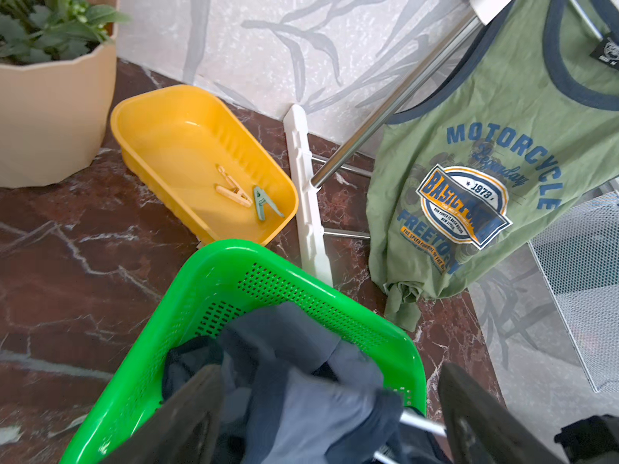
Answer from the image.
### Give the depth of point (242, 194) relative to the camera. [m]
0.442

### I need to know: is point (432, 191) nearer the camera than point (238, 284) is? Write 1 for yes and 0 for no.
0

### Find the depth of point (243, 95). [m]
0.546

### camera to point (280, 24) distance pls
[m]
0.441

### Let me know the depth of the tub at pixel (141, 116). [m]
0.377

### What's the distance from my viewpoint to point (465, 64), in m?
0.391

